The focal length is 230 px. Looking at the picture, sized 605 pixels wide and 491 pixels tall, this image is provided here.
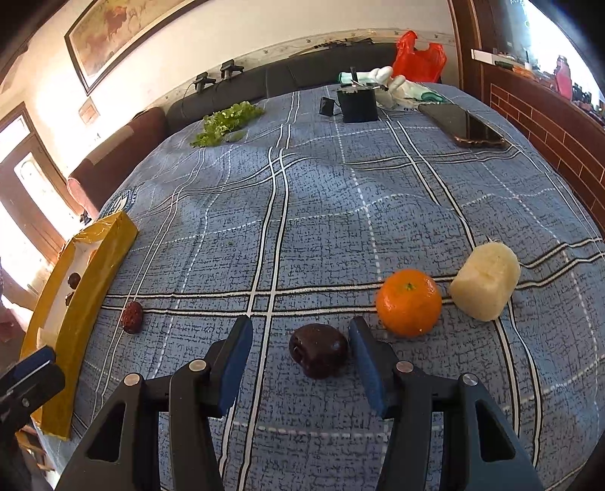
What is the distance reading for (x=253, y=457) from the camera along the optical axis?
0.291 feet

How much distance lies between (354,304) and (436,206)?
0.09 meters

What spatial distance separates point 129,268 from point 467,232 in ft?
1.10

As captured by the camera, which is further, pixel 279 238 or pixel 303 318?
pixel 279 238

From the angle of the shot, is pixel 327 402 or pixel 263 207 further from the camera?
pixel 263 207

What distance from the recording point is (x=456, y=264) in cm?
12.5

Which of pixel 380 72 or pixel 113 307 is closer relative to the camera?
pixel 113 307

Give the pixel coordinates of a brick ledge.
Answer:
(548, 125)

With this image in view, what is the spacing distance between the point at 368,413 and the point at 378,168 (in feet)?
0.69

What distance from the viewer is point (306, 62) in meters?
1.00

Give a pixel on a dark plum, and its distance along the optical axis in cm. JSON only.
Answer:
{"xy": [318, 355], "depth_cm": 10.2}

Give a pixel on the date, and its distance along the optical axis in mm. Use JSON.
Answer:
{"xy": [132, 316], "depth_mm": 160}

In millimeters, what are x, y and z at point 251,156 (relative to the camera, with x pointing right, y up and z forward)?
(-59, 128, 263)

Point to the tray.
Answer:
(81, 314)

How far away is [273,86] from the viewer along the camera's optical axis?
43.38 inches

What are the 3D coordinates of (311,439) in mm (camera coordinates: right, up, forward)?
(6, -90, 91)

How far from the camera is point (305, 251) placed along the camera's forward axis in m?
0.17

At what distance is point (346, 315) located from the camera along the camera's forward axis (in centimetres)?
13.2

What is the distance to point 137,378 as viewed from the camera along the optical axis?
61mm

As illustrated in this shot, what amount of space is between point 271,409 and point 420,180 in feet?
0.70

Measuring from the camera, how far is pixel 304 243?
0.574 feet
